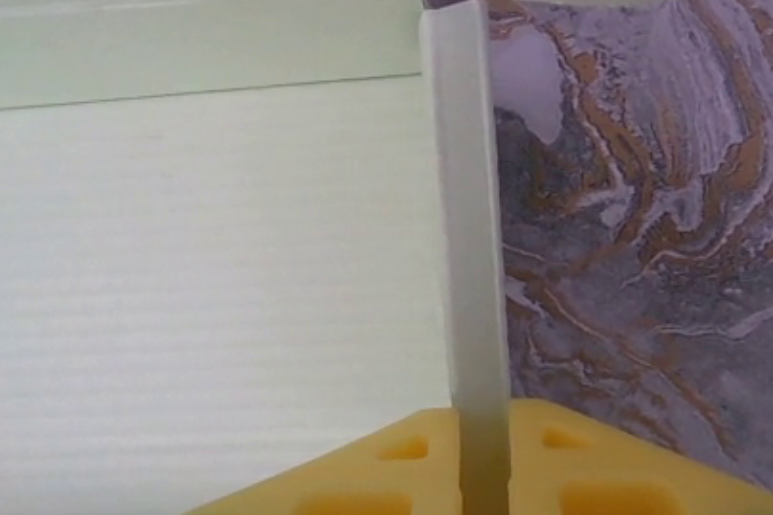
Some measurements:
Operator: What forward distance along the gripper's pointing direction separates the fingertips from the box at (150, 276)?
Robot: 1.8 inches
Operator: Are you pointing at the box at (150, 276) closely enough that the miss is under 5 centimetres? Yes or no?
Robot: No
